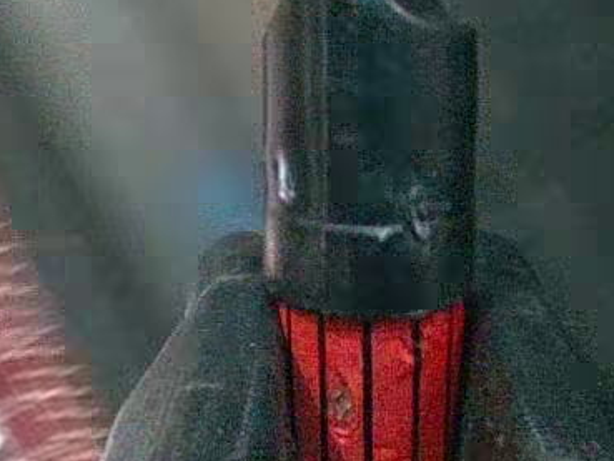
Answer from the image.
Q: Does the spot at <207, 393> fall at a range of less than 10 centimetres from the camera? Answer yes or no.
A: yes
Q: how far apart the spot at <496, 293> and the spot at <207, 393>
Report lengths in centimeters. No need to be exact. Say it as you would aloud.
A: three centimetres
Q: Estimate the camera's range to the spot at <292, 238>. Report lengths in centimeters. No need to be exact. Say it as you would aloud.
A: seven centimetres
Q: How far away from the viewer does the spot at <496, 293> sit, in centimeters? No need to be exact. Say it as you would aloud.
A: seven centimetres
Q: Estimate the distance from the camera to the spot at <405, 323>. Report lengths in centimeters. No need to be exact. Say it as you would aloud.
A: seven centimetres
Q: So how far away from us is the spot at <490, 355> in this picture, in centimeters? No need to be exact. Say it as you would aloud.
A: seven centimetres
Q: Could you estimate how far the spot at <396, 275> is from the camera, in centimeters? No need to be exact. Say it as you would aloud.
A: seven centimetres
Q: Compute the depth of the spot at <416, 237> in camera coordinates. Report lengths in centimeters. No need to be exact. Say it as you would aloud.
A: seven centimetres
